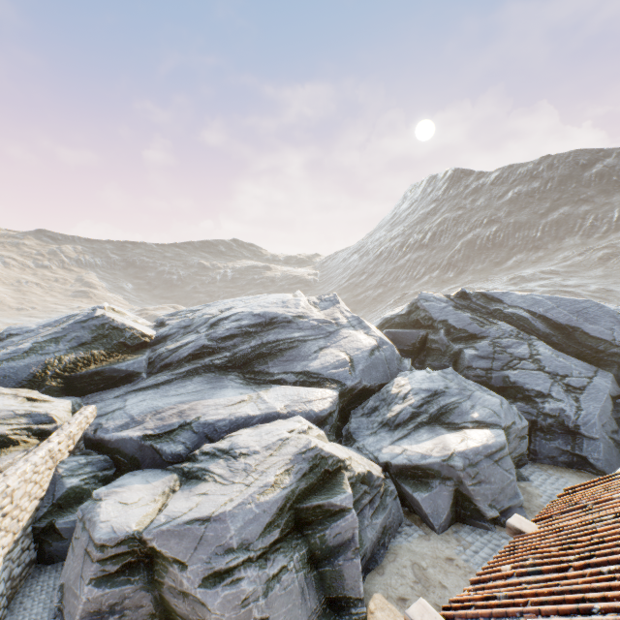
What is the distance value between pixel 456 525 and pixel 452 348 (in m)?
10.1

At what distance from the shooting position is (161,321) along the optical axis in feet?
73.7

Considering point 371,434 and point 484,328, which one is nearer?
point 371,434

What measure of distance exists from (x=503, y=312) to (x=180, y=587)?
2031 centimetres

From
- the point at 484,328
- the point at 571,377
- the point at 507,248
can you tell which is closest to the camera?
the point at 571,377

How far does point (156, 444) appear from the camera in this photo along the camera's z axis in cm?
1034

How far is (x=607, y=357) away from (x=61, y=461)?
2428cm

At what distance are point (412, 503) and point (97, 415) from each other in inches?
498

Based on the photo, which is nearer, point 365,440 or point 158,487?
point 158,487

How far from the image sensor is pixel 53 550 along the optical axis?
28.9ft

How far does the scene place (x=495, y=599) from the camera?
13.4 feet

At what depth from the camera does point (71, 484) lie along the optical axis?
9711mm

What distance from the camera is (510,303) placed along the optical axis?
19.5 m

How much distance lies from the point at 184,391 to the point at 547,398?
16390 mm

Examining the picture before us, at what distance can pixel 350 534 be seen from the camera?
7379 mm

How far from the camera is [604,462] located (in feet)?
41.0

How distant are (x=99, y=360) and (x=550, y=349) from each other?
77.3 ft

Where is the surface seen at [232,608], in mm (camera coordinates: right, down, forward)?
(-1417, 5498, 5703)

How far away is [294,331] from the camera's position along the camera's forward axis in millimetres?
17734

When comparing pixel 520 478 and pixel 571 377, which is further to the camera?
pixel 571 377

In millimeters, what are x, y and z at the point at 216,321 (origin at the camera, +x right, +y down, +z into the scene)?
(-5617, 669, 18625)

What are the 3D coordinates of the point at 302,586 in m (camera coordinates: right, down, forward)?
(-0.16, 5.95, 6.66)

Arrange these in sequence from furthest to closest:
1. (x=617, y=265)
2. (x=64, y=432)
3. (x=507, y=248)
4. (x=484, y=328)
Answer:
(x=507, y=248) → (x=617, y=265) → (x=484, y=328) → (x=64, y=432)
